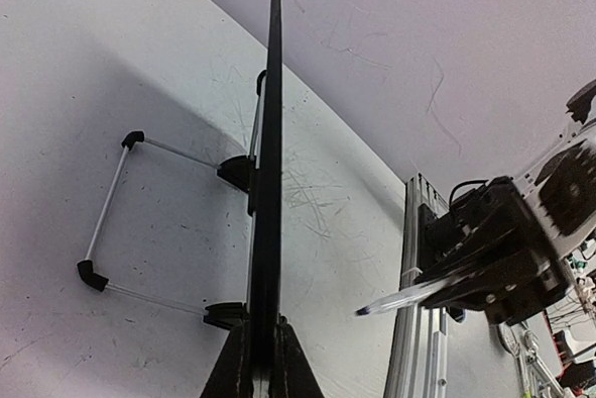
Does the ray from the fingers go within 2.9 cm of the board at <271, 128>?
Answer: nope
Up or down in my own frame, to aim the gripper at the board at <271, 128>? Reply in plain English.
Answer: You'd move up.
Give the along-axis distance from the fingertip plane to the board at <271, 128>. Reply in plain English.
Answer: 3.5 cm ahead.
